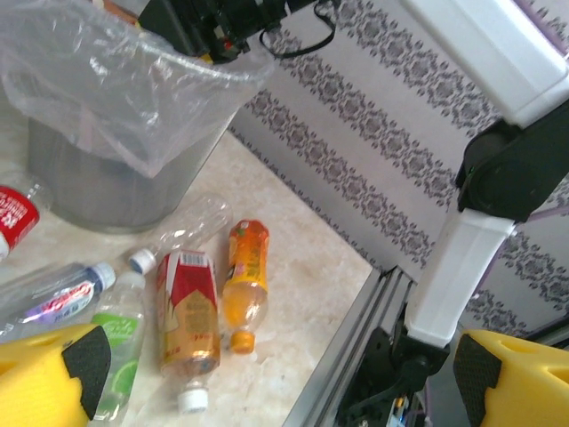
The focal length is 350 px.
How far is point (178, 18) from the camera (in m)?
0.31
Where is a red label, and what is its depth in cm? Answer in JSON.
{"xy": [19, 213], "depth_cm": 37.0}
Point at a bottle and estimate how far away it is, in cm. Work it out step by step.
Location: (244, 298)
Edge pixels: (224, 286), (267, 287)
Size in pixels = sqrt((267 - 224)^2 + (287 - 286)^2) = 43 px
Actual size: about 5.8 cm
Distance = focal length * actual size / size in pixels = 350 * 5.8 / 43 = 47.2 cm
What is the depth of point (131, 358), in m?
0.34
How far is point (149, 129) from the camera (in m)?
0.30
